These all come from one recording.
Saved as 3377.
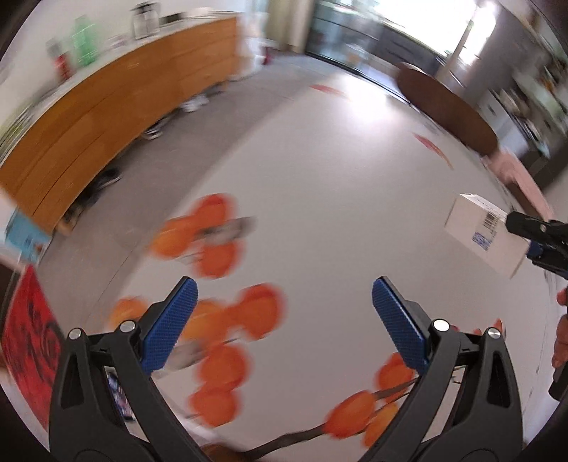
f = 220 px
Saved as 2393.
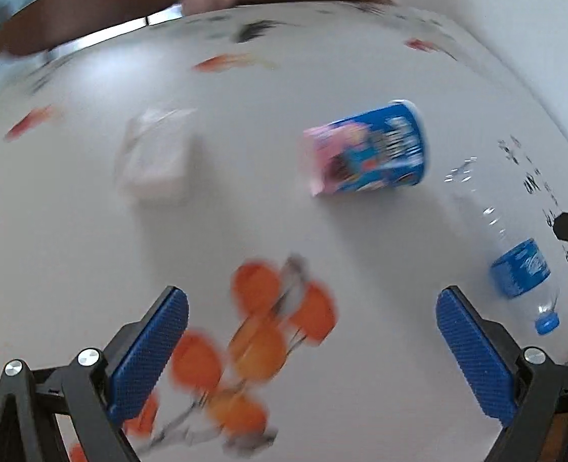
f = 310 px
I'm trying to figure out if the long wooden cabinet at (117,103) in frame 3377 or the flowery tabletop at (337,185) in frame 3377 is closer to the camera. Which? The flowery tabletop
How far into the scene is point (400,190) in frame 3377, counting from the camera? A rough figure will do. About 0.31 meters
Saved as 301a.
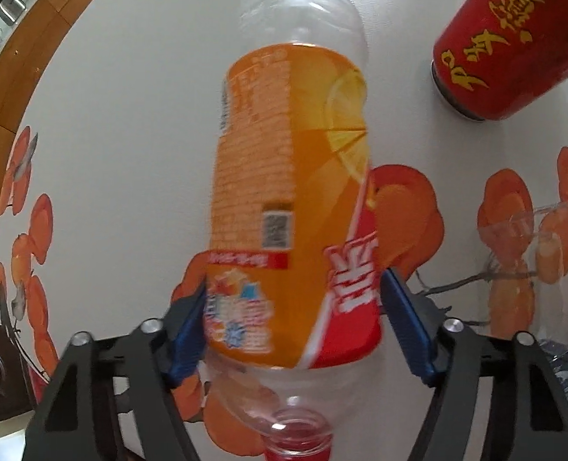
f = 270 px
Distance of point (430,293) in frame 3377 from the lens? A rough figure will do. About 0.24 meters
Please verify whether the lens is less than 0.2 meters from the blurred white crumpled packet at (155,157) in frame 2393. No
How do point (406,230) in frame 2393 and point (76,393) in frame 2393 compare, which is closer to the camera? Point (76,393) in frame 2393
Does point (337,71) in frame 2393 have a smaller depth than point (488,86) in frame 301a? No
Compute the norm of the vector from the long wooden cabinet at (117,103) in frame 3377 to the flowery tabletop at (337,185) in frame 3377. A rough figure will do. About 1.19 meters
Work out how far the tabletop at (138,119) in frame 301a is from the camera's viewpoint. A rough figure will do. About 0.16 meters
